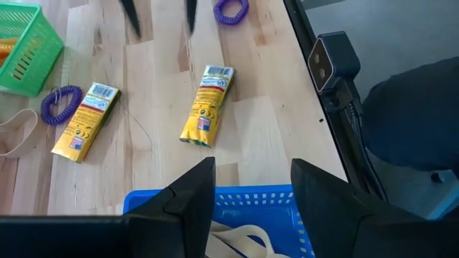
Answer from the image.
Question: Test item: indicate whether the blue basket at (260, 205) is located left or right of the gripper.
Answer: right

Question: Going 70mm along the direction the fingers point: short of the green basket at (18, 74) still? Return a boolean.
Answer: true

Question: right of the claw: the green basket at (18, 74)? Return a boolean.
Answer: false

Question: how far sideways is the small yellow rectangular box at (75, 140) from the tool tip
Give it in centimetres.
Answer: left: 18.5cm

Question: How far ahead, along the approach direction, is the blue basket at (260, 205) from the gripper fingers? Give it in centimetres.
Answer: about 8.4cm

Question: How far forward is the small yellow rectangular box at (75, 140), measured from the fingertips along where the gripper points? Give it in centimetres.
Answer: about 14.2cm

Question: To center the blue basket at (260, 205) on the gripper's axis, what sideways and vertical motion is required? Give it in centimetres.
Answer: right: 1.7cm, down: 8.5cm

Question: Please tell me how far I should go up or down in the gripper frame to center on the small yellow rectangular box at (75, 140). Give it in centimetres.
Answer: down: 4.4cm

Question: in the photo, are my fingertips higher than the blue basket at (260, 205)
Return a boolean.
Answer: true

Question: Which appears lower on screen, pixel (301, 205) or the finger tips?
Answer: pixel (301, 205)

